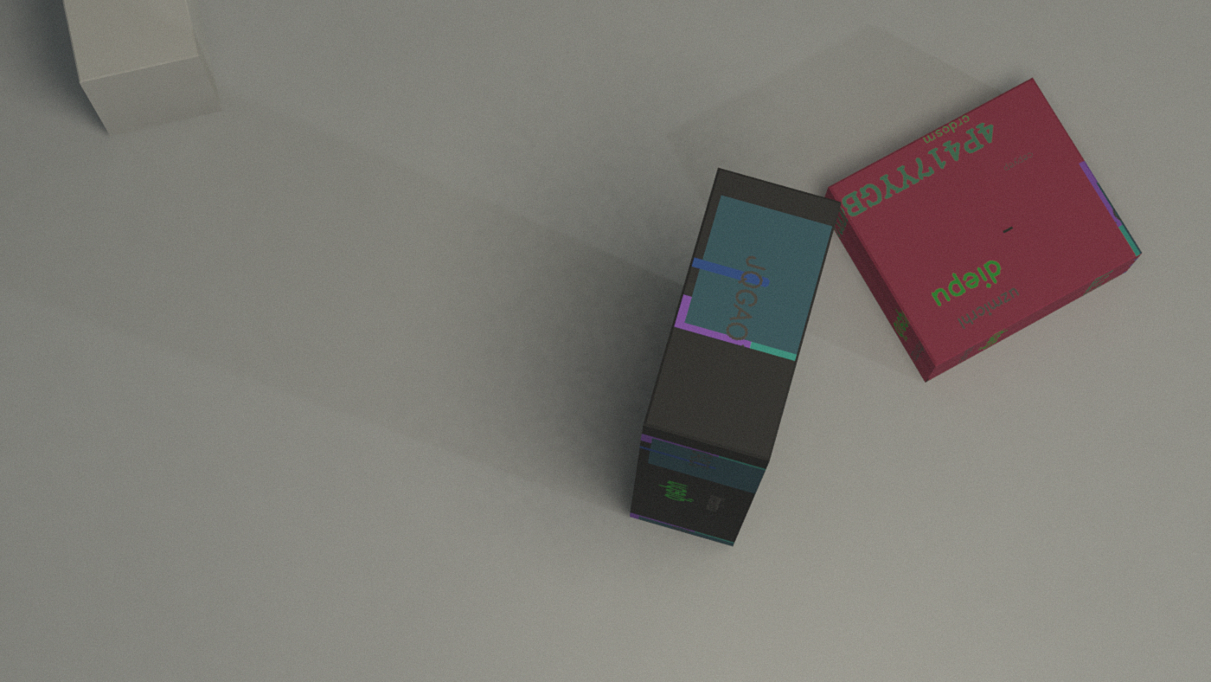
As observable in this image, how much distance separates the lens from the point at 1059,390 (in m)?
0.921

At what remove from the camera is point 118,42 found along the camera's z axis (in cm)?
88.2

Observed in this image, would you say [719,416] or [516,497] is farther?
[516,497]

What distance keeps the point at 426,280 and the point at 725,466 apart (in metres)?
0.201

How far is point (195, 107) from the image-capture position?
93.0 cm

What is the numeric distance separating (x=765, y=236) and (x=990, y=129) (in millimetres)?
190

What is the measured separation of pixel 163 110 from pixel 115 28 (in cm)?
5.0

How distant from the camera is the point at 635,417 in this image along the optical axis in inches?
36.07

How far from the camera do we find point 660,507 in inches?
34.23

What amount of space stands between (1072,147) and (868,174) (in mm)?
76

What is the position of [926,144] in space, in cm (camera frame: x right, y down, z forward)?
(11.8, -7.2, 91.2)

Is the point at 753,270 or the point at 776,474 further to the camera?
the point at 776,474

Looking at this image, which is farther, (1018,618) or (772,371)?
(1018,618)

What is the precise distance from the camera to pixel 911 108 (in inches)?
37.22

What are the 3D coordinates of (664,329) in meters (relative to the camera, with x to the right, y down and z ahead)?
(0.022, -0.004, 0.924)

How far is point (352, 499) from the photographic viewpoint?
0.908 meters

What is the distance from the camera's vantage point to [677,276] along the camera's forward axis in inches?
36.57
